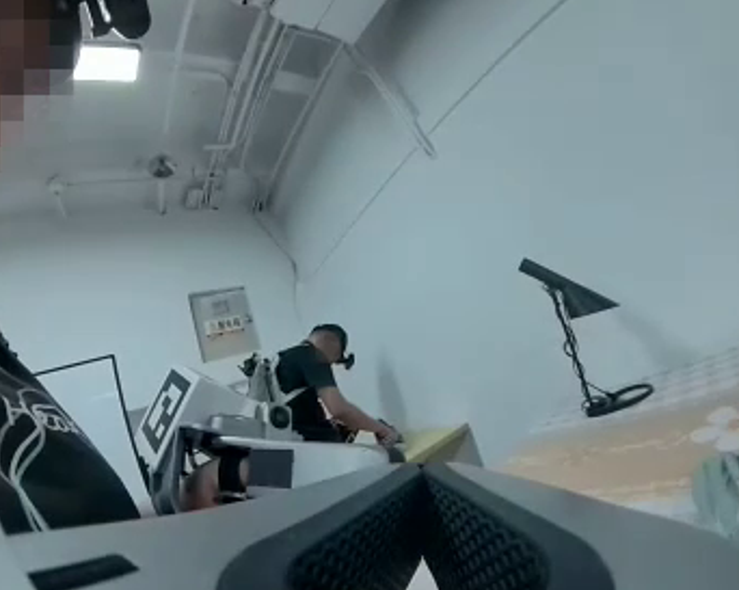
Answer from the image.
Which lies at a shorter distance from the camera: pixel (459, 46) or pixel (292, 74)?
Pixel (459, 46)
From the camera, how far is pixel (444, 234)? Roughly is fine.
1.3 m
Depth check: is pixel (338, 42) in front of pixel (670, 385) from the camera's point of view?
No
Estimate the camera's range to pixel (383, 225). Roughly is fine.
1.6 m
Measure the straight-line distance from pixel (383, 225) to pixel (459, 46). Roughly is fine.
0.9 m
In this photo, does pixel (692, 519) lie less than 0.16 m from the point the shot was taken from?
No
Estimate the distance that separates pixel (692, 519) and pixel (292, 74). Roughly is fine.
2.1 m
